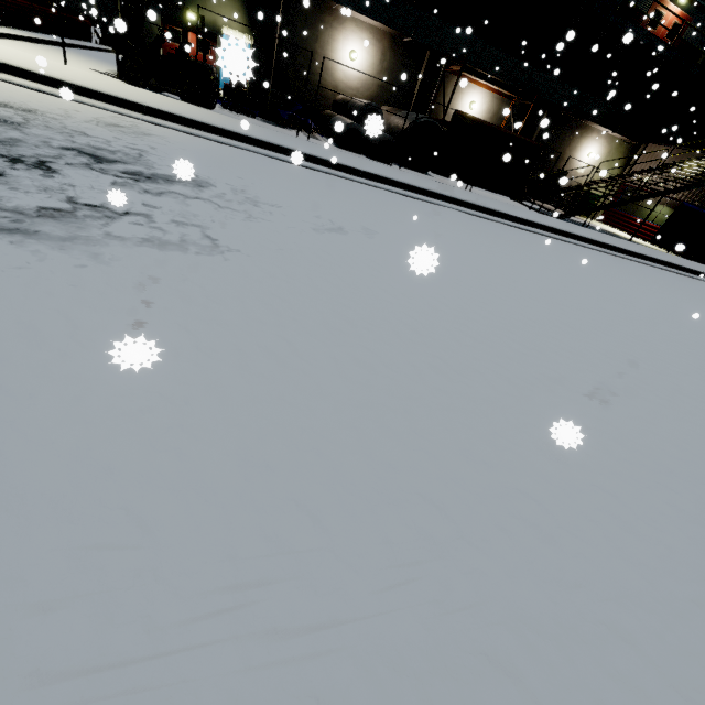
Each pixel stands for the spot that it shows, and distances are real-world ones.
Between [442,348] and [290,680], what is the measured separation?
246 cm

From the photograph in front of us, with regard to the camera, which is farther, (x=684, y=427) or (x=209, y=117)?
(x=209, y=117)

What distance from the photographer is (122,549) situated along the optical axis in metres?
1.24

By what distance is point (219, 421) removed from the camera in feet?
5.85

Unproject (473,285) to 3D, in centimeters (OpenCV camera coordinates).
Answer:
(165, -91, 483)

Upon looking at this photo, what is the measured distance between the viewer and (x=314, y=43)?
16.2 meters

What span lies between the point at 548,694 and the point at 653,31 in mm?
29796

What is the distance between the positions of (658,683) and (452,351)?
2.18 m

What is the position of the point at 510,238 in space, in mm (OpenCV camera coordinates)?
(4004, -2888, 8930)

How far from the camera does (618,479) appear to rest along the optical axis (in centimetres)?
234

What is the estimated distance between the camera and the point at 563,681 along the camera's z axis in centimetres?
130

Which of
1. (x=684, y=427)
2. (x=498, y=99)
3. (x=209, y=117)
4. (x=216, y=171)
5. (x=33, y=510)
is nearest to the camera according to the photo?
(x=33, y=510)

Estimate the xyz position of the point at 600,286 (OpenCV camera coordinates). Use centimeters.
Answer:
(518, -137, 735)

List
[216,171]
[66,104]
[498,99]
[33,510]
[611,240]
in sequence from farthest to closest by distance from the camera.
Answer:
[498,99] → [611,240] → [66,104] → [216,171] → [33,510]

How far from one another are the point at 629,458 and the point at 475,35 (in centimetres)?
2235

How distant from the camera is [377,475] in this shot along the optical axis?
71.1 inches

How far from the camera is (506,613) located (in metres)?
1.44

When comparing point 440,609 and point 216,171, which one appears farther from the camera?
point 216,171

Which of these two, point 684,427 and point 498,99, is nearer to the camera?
point 684,427

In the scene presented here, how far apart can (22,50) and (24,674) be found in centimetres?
1539

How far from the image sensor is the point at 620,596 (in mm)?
1660

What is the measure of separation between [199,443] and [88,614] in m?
0.69

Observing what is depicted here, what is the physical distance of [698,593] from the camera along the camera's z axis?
5.86 feet
